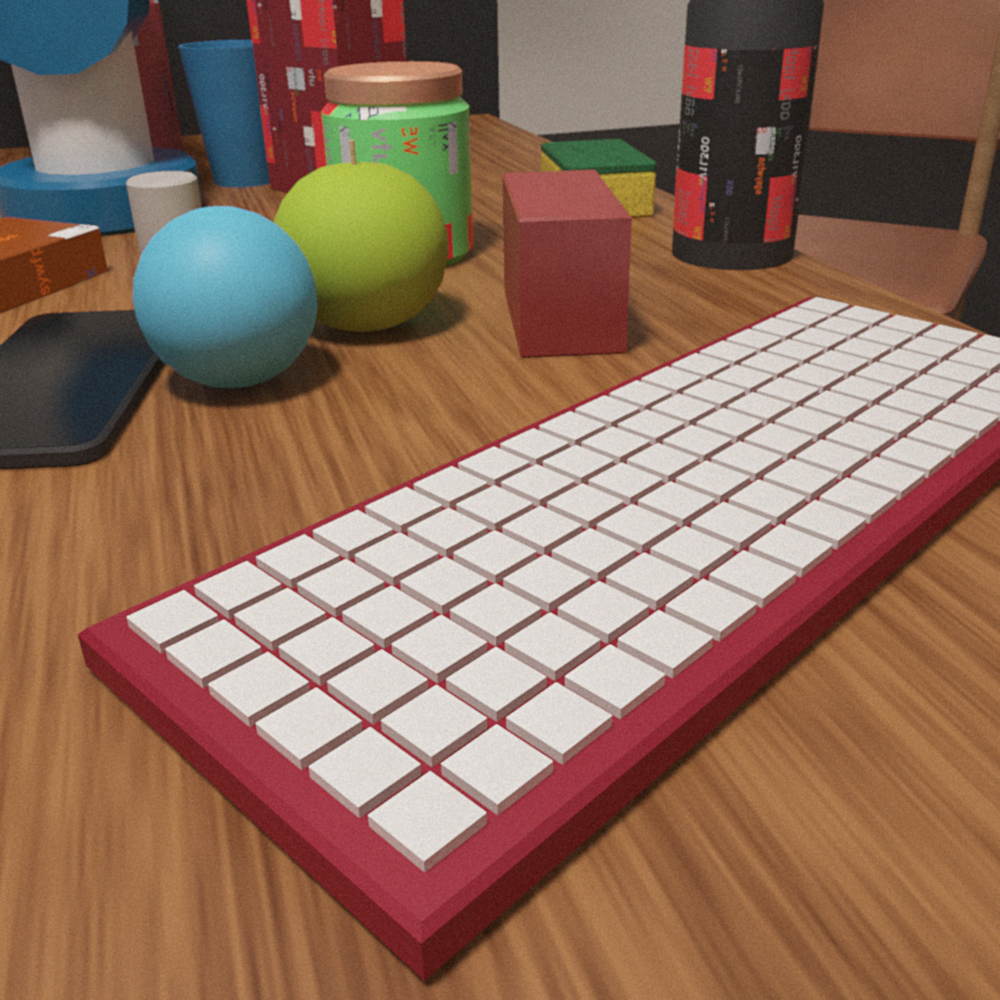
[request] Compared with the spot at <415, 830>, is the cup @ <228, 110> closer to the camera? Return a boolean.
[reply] False
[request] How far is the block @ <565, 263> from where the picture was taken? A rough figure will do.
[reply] 43 centimeters
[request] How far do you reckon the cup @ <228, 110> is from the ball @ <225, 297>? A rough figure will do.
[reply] 43 centimeters
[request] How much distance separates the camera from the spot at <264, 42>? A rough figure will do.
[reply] 71 centimeters
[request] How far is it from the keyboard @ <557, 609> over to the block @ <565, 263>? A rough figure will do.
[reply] 21 centimeters
